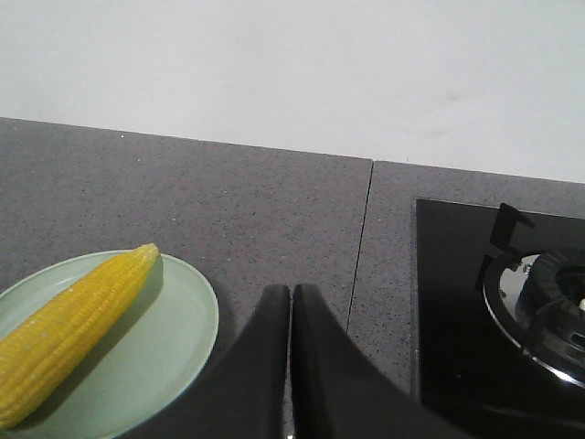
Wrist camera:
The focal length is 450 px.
depth to the spot at column 125, row 87 - 28 in
the spot at column 157, row 161 camera range - 26 in
extra depth of the spot at column 281, row 178 over the spot at column 464, row 304 - 8 in
distance camera to the spot at column 218, row 376 - 3 in
closer: the spot at column 101, row 17 or the spot at column 90, row 224 - the spot at column 90, row 224
the spot at column 125, row 87 → the spot at column 90, row 224 length - 11 in
